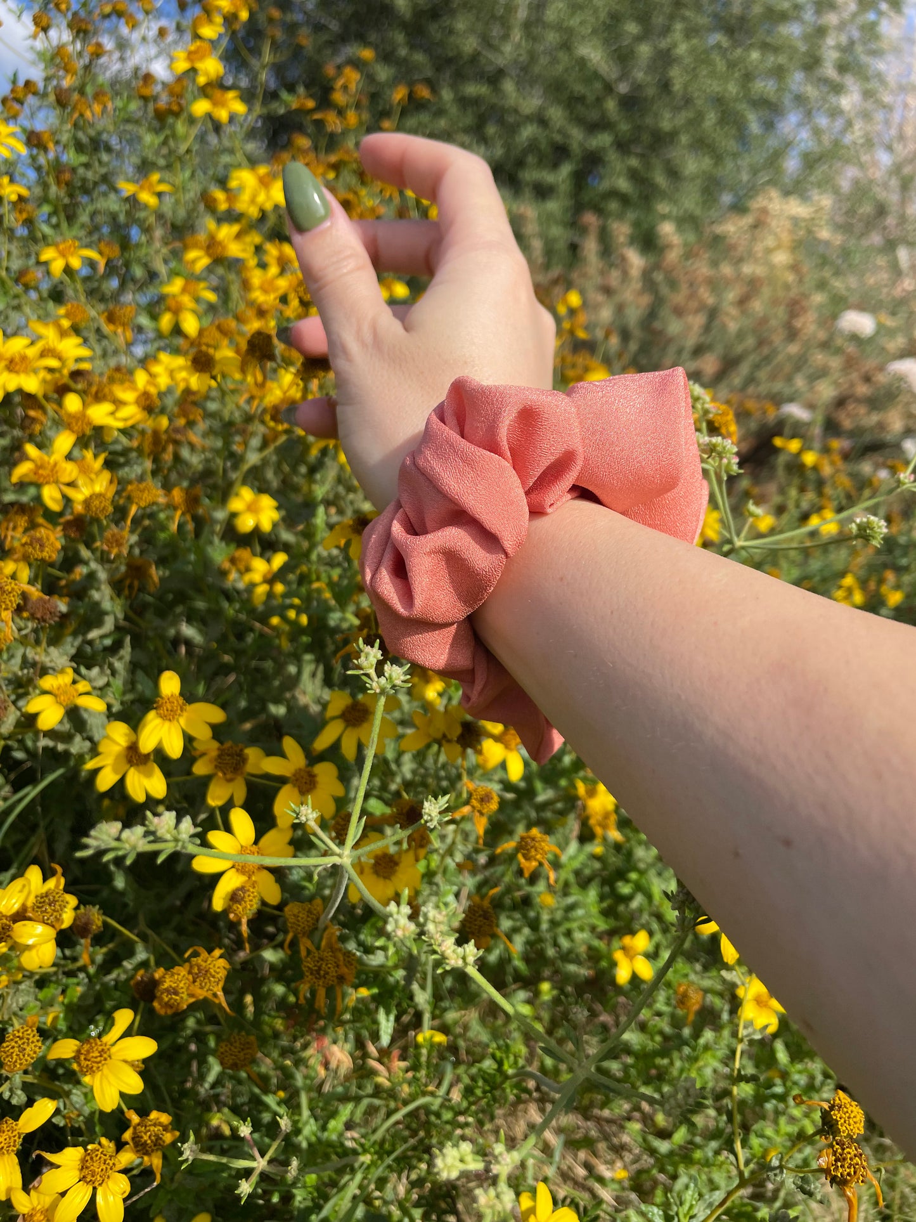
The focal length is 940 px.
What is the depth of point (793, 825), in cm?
19.7
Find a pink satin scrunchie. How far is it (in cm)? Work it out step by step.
Location: (496, 503)
Opposite edges: (390, 647), (665, 371)
Span in the image = sqrt((665 - 390)^2 + (647 - 371)^2) = 390 px
Physical span: about 11.5 cm
Distance = focal length * physical span / span in the image = 940 * 11.5 / 390 = 27.7 cm
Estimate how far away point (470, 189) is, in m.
0.38
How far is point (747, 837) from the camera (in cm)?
20.5
